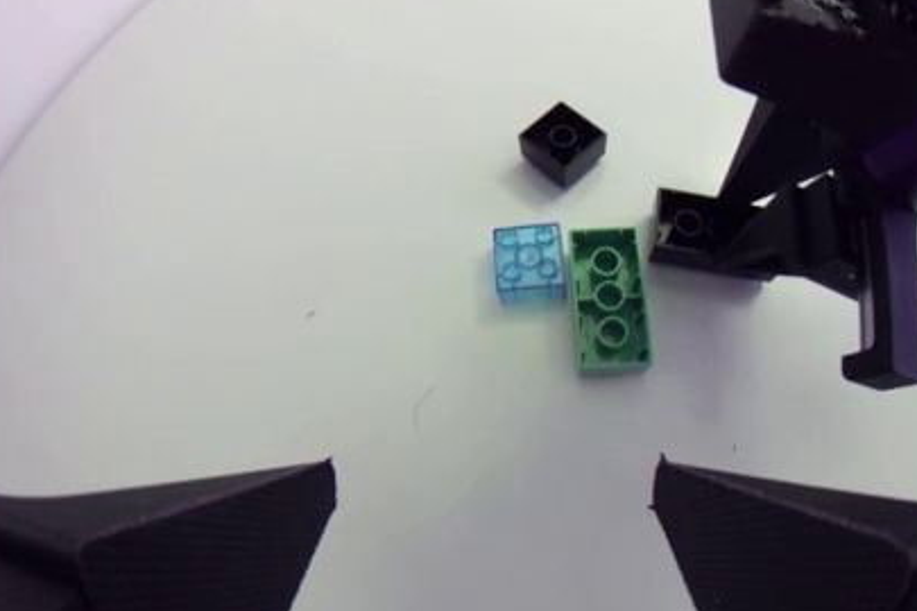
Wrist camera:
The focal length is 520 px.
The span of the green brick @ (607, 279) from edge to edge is 3 cm.
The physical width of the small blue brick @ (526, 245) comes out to 3 cm.
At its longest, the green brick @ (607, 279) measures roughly 6 cm.
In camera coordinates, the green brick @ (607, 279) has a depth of 22 cm.
